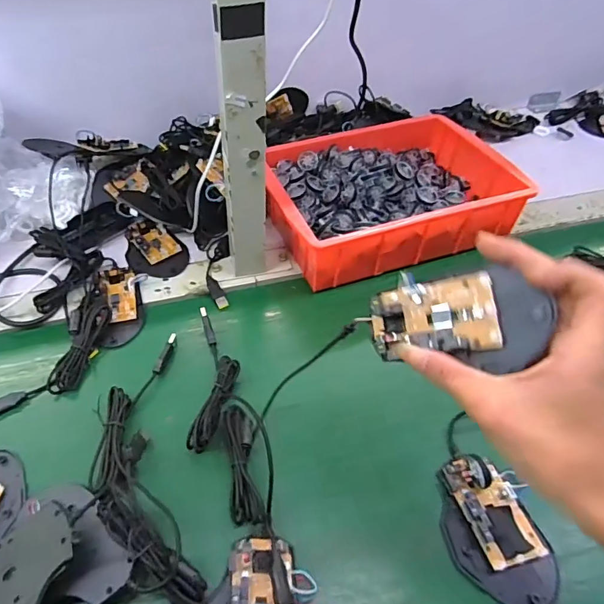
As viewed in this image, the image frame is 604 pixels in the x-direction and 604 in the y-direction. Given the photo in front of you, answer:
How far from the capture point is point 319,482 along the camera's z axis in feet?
1.466

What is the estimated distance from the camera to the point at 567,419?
0.277 meters

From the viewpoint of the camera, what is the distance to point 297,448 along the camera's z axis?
455 mm

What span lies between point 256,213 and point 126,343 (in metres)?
0.201

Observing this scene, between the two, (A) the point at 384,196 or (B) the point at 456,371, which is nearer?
(B) the point at 456,371

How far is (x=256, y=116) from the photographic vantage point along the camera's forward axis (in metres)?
0.404

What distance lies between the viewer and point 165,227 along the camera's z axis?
0.598m

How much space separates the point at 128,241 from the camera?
58.7 cm

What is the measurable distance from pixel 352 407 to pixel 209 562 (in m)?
0.182

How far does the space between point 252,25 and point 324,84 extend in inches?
15.02

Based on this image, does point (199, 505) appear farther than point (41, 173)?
No

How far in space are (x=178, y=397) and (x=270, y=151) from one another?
1.111 ft

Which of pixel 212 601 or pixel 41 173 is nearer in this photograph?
pixel 212 601

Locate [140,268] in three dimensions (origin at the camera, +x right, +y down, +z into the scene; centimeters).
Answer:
(-20.4, -4.4, 56.1)

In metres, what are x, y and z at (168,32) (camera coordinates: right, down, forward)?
(-0.217, -0.439, 0.701)

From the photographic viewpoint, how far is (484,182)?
636 mm

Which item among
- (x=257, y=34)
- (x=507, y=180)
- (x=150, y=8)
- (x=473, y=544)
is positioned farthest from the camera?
(x=150, y=8)

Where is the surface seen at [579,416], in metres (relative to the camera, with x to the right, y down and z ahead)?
(0.145, 0.059, 0.276)

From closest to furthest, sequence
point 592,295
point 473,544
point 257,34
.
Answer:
1. point 592,295
2. point 257,34
3. point 473,544

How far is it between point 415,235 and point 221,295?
23.4 centimetres

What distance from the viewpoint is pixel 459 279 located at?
0.317 metres

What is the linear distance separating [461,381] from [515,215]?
14.19 inches

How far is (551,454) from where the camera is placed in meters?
0.278
